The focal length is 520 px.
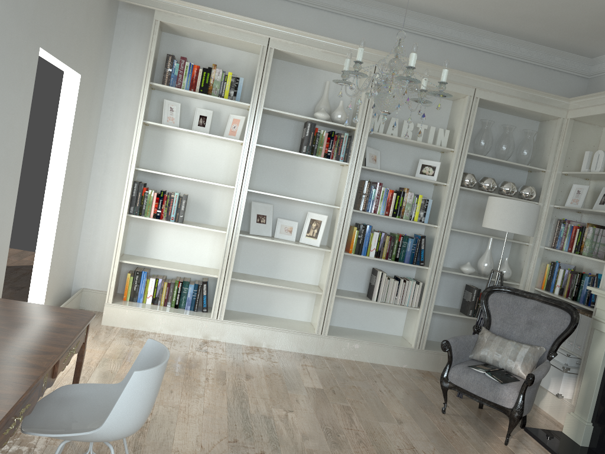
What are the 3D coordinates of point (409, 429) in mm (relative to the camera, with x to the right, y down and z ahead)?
(742, 1408, 3645)

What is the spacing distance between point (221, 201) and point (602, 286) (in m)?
3.34

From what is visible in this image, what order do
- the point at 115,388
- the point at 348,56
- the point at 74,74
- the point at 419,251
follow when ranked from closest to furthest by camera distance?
the point at 115,388
the point at 348,56
the point at 74,74
the point at 419,251

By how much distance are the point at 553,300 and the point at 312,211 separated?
225cm

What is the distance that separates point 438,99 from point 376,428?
3215 millimetres

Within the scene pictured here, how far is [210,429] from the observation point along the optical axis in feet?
10.2

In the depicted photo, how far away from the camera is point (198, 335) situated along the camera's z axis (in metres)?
4.68

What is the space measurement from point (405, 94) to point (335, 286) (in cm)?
263

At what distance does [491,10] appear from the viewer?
461 cm

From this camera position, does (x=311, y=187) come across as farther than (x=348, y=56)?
Yes

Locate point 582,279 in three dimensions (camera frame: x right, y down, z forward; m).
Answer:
(2.45, 0.46, 4.59)

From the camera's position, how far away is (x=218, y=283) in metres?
4.67

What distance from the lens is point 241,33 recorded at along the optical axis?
446 centimetres

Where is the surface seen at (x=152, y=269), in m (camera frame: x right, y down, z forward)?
(-1.41, 0.40, 4.93)

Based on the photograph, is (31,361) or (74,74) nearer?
(31,361)

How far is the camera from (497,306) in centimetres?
432

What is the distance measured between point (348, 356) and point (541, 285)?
2.02m

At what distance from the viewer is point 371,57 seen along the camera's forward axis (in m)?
4.64

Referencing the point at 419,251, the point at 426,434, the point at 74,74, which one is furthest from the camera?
the point at 419,251

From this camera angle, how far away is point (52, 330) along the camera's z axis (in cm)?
235

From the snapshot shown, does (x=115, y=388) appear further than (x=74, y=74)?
No

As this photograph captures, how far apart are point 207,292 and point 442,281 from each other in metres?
2.39

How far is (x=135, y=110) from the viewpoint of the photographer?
4758mm
